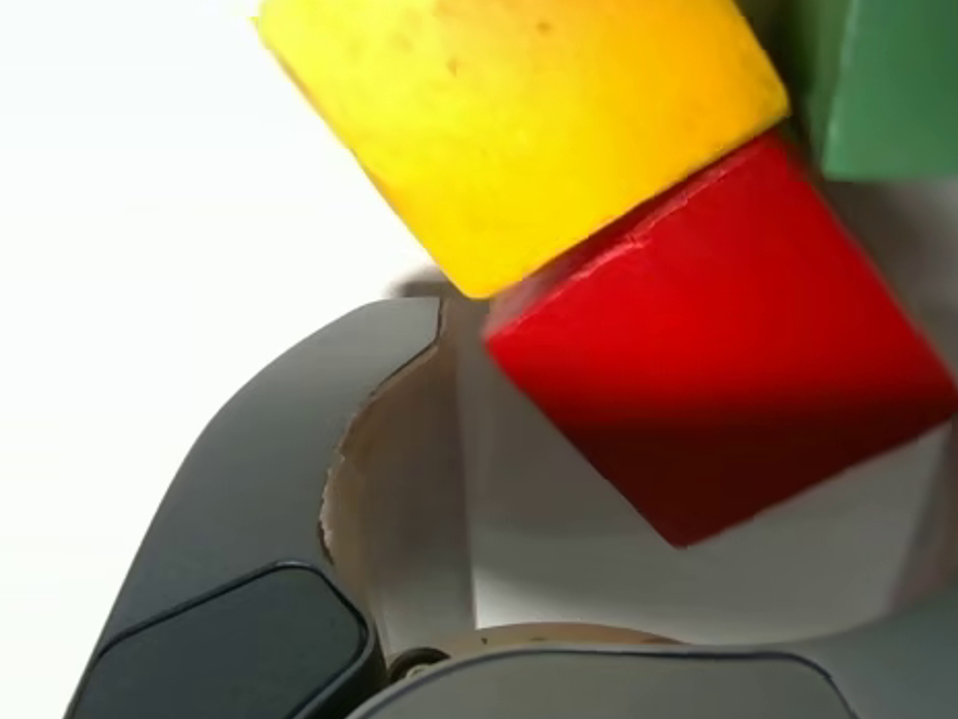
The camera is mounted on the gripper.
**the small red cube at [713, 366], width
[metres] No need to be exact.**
0.04

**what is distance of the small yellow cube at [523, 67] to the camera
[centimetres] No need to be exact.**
8

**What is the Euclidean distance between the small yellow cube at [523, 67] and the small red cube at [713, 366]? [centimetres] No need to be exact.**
4

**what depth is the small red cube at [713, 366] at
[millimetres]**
98

